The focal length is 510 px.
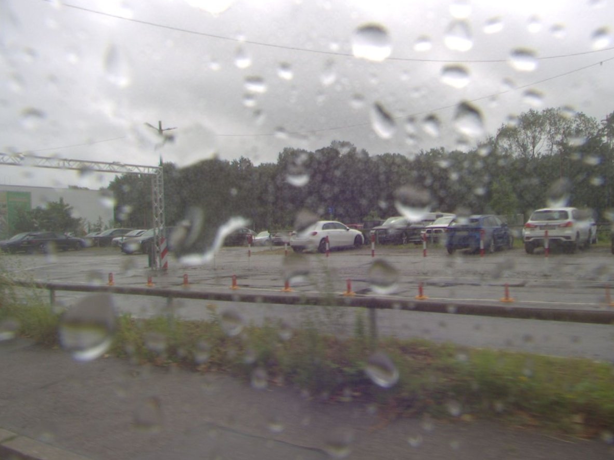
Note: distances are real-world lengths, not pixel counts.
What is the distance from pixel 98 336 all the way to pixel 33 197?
247 feet

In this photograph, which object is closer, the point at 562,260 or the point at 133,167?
the point at 562,260

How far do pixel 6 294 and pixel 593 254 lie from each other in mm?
17107

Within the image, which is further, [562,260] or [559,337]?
[562,260]

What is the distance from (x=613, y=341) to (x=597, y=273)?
7243 millimetres

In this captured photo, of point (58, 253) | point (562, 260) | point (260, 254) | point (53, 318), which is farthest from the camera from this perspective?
point (58, 253)

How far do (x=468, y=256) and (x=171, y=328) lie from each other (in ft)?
46.3

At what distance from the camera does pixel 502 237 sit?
20126 millimetres

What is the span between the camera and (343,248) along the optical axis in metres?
26.7

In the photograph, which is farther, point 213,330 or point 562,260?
point 562,260

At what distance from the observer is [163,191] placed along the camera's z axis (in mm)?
18506

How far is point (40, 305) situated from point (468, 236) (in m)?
15.0

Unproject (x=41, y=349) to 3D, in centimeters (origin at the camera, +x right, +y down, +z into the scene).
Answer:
(-353, 154, 705)

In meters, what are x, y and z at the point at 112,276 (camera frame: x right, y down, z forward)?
(-5.37, 1.25, 14.55)

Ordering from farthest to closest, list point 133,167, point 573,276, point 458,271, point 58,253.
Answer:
point 58,253 > point 133,167 > point 458,271 > point 573,276

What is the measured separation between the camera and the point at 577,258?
50.6 feet

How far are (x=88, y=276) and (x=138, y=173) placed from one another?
362cm

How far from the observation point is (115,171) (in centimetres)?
1698

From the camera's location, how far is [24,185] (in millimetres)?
72557

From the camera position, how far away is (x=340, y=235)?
24724 millimetres

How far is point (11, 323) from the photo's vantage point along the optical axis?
825 centimetres

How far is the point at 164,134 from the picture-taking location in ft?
118

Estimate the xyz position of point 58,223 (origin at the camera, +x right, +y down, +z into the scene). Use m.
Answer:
(-24.89, -0.62, 53.31)
